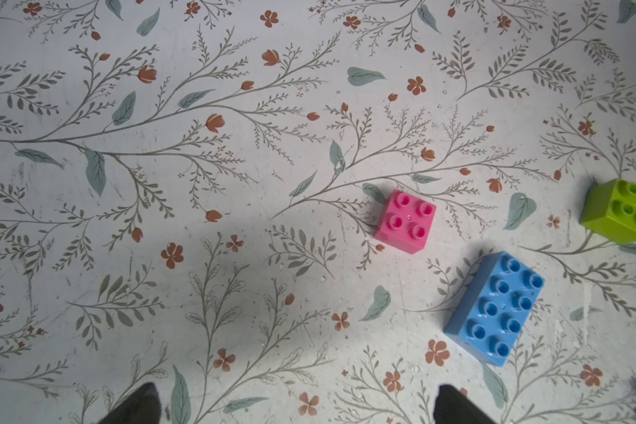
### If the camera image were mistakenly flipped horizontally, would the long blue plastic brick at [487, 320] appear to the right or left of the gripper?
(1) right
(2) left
(2)

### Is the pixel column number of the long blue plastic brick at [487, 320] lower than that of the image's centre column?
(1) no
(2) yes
(1)

